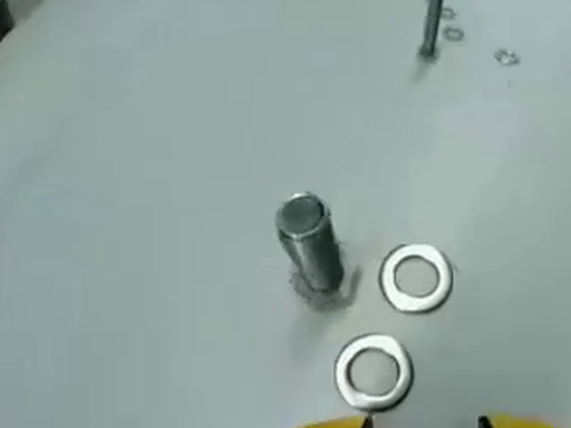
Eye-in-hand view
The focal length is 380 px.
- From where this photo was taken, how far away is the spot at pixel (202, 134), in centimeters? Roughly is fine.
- 27 centimeters
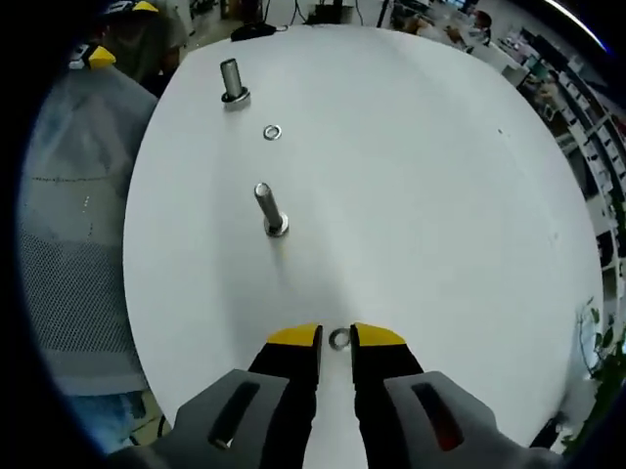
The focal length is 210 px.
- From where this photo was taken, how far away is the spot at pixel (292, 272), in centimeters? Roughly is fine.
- 16 centimeters
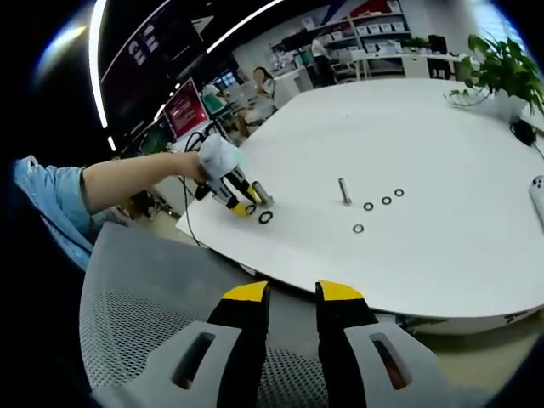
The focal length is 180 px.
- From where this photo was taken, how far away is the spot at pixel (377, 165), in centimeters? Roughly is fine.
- 36 centimeters
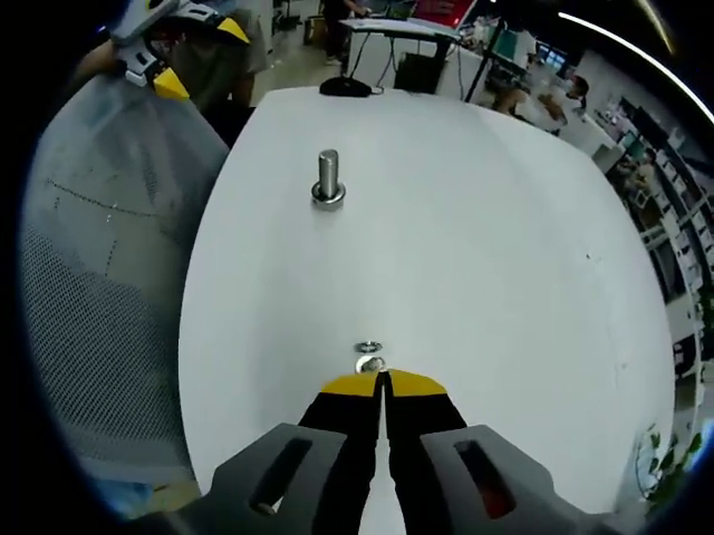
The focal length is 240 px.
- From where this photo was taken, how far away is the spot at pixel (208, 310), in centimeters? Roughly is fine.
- 19 centimeters
